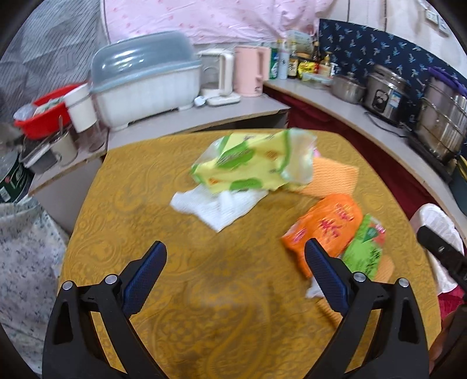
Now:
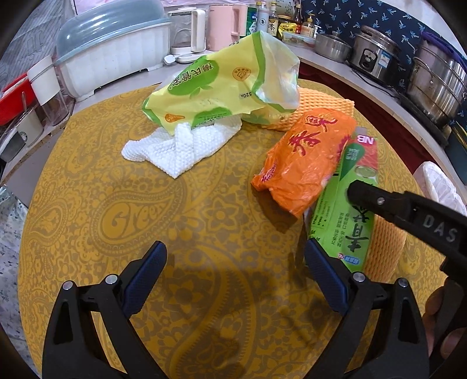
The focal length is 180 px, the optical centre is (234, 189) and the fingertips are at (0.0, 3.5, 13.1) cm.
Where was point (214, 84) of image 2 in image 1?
[250, 161]
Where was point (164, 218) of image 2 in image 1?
[210, 261]
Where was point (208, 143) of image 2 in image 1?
[243, 205]
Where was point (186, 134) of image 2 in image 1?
[228, 200]
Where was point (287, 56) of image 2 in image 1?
[307, 139]
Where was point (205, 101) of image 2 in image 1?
[242, 173]
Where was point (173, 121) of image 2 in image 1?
[214, 183]
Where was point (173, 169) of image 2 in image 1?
[217, 225]
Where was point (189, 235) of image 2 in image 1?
[229, 273]
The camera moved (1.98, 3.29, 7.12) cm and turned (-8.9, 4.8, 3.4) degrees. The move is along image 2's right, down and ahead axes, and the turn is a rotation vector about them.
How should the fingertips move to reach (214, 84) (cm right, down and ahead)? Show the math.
Match in image 1: (250, 161)
Lens distortion: too large to triangulate
Depth by eye ≈ 16.2 cm
Right of the camera ≈ -2.0 cm
Down from the camera ≈ -10.8 cm
Offset = (right, down, depth) − fingertips = (-2.0, -10.8, 16.2) − (0.0, 3.5, 13.1) = (-2.0, -14.3, 3.1) cm
If I closed now, would that point be between the fingertips? no
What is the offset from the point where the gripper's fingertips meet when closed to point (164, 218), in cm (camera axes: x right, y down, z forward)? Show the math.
Match in image 1: (210, 261)
Lens distortion: too large to triangulate
Depth by eye ≈ 15.4 cm
Right of the camera ≈ -6.4 cm
Down from the camera ≈ 2.7 cm
Offset = (right, down, depth) − fingertips = (-6.4, 2.7, 15.4) − (0.0, 3.5, 13.1) = (-6.4, -0.8, 2.3) cm
If I closed now, would that point be between the fingertips? no
